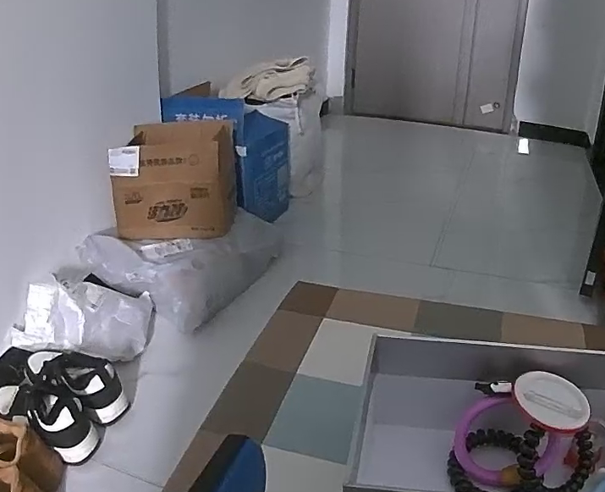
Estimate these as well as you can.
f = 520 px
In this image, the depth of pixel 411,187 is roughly 1737mm.
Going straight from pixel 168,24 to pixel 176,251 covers 642mm.
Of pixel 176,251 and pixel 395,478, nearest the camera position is pixel 395,478.
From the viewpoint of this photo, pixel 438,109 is 2444mm away.
